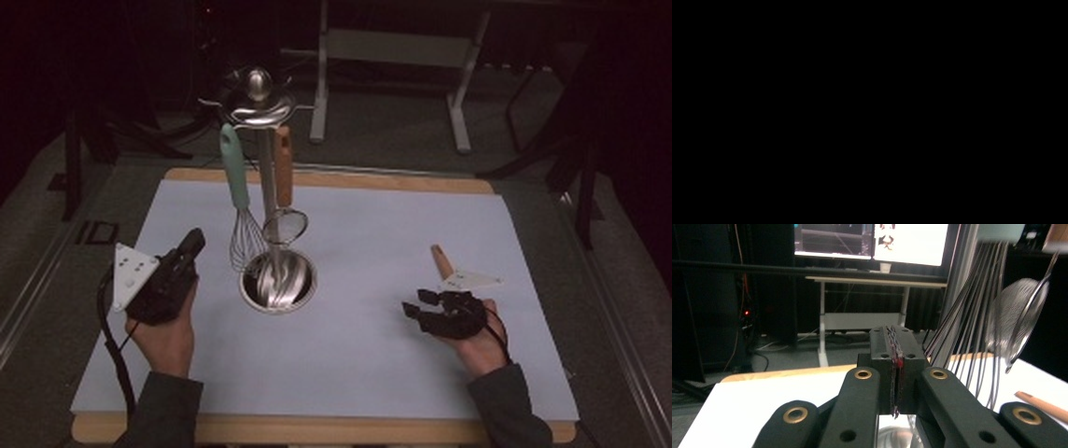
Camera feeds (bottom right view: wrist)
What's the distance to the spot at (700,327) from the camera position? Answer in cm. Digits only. 122.7
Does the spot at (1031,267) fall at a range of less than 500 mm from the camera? no
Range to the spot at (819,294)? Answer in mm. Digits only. 1657
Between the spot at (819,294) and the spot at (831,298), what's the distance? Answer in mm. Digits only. 244
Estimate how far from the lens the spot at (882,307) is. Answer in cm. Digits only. 205.4
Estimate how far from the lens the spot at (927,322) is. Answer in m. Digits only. 2.336
